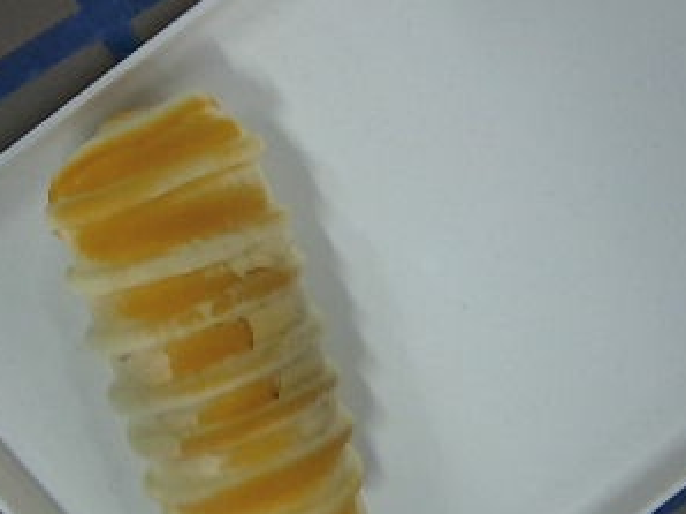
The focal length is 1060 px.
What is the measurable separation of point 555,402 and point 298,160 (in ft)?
0.395

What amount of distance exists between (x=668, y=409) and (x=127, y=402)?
0.606ft

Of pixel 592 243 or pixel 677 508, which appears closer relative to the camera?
pixel 592 243

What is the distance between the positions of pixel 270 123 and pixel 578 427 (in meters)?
0.147

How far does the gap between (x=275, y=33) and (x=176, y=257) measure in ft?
0.264

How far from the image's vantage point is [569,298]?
356 mm

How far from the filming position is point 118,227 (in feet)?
0.957

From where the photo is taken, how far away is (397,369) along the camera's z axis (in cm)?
35.2

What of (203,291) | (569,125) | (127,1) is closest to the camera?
(203,291)

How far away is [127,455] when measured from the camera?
345mm

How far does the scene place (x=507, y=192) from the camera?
13.64 inches

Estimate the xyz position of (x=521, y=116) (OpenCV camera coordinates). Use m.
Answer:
(0.057, -0.045, 0.342)

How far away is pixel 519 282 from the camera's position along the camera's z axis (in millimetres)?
353

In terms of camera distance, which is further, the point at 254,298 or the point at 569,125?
the point at 569,125

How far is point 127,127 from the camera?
296mm

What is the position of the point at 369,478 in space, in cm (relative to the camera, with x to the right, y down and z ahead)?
(0.9, 7.4, 35.8)

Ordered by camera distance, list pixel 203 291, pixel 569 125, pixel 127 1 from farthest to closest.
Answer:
pixel 569 125, pixel 127 1, pixel 203 291

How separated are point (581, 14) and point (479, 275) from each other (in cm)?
8.9

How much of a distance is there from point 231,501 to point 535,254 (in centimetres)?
12.7

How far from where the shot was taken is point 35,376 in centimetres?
33.6

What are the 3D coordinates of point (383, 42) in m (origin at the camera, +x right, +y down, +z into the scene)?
(0.013, -0.067, 0.331)

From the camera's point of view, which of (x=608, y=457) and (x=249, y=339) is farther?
(x=608, y=457)

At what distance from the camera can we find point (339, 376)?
0.349 m
